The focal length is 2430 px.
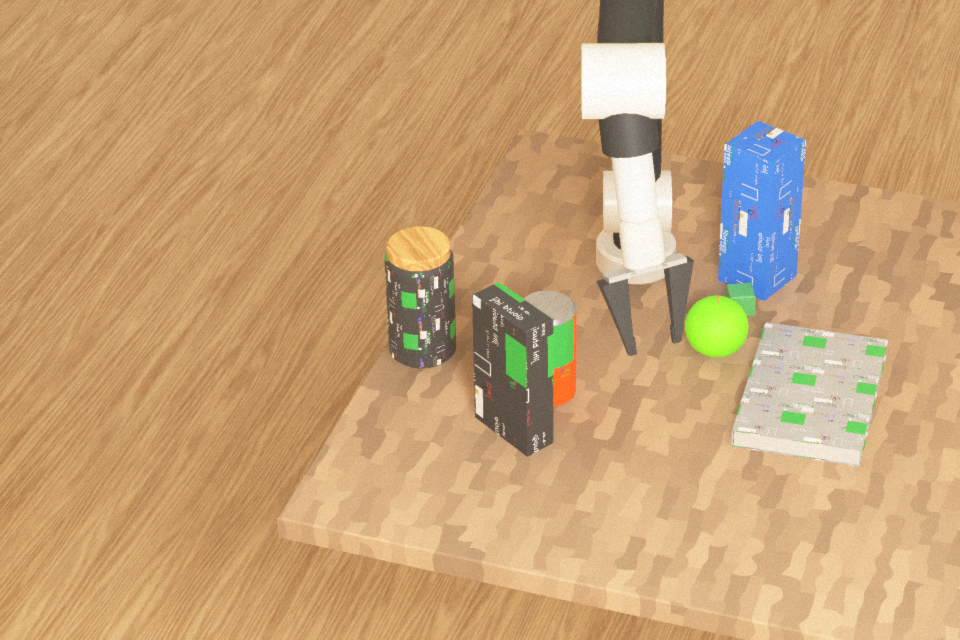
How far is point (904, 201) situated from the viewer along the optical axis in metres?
3.072

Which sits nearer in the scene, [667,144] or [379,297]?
[379,297]

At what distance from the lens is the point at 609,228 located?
2.902 m

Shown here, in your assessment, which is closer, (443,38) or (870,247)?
(870,247)

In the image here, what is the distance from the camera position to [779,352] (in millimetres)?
2783

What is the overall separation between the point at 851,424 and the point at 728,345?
18.5cm

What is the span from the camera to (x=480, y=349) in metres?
2.664

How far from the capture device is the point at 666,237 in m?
2.955

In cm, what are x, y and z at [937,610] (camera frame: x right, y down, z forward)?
(46.4, 29.5, 246.5)

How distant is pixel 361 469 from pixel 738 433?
41.6 centimetres

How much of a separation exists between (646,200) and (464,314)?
0.535 m

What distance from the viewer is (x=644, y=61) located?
92.15 inches

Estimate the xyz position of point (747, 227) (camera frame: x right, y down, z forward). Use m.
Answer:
(0.315, -0.109, 2.864)

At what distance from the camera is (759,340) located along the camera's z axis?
2841 millimetres

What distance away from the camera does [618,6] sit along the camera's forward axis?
2.413 metres

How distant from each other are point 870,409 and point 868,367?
0.077 meters

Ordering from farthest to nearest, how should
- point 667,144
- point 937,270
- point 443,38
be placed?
point 443,38, point 667,144, point 937,270
